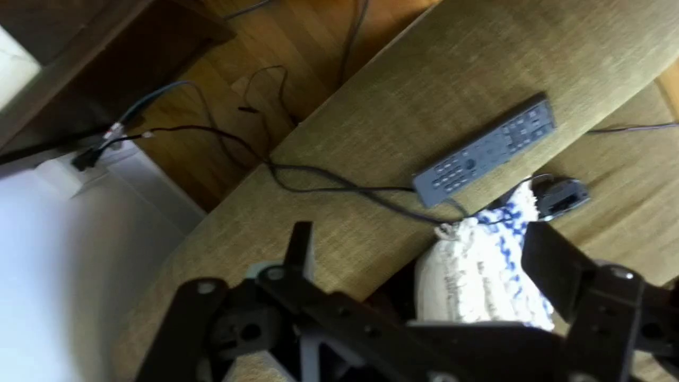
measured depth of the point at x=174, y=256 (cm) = 50.9
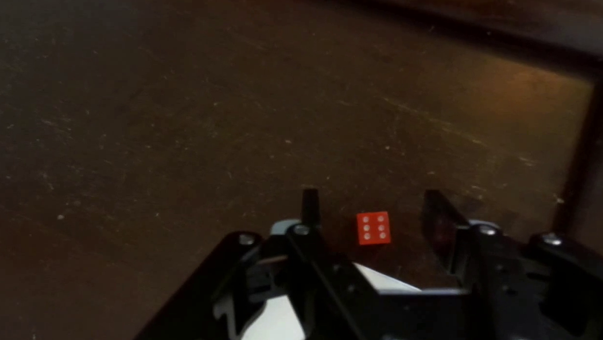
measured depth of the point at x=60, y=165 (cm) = 21.7
